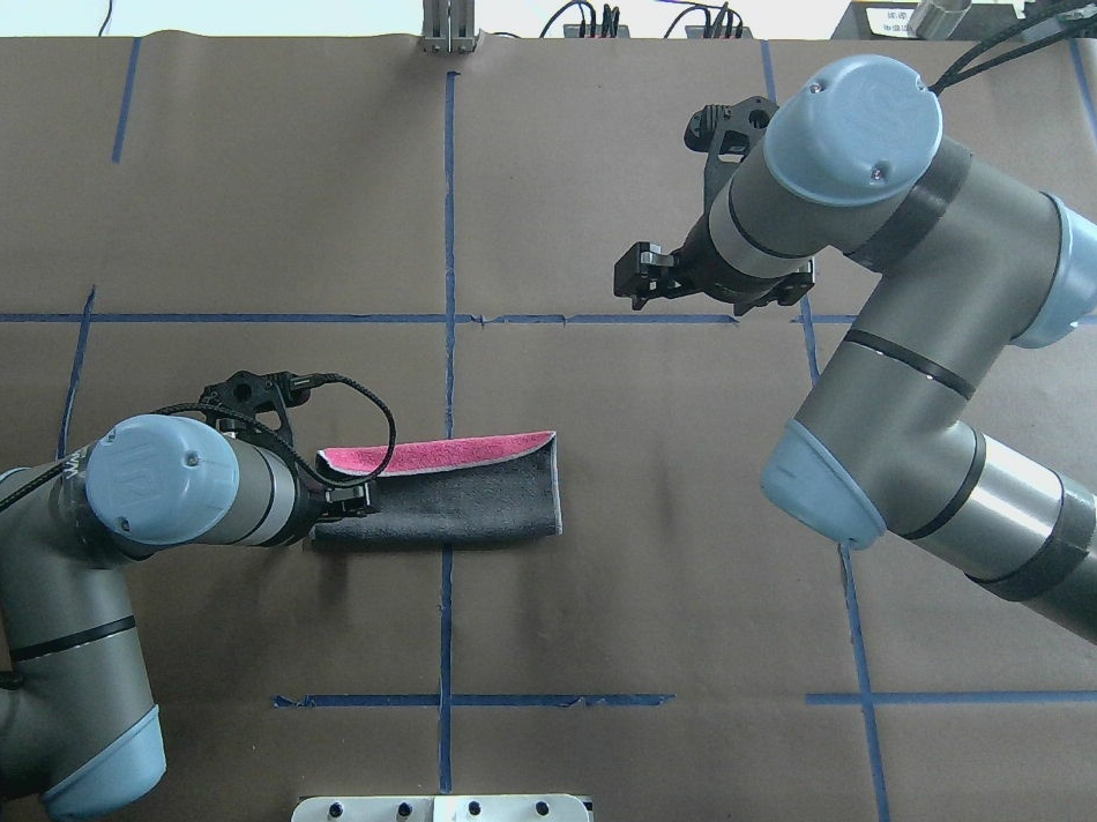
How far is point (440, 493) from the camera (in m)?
0.817
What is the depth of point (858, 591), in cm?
79.3
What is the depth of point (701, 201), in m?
0.952
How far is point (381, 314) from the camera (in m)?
0.898
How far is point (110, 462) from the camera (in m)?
0.473
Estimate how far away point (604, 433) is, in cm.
85.4
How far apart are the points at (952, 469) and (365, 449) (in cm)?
53.0
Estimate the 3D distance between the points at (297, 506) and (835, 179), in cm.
42.5
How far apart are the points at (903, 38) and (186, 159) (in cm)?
92.9
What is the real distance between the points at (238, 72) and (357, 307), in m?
0.376
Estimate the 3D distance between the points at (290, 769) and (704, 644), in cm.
40.5
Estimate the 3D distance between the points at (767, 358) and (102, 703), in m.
0.718
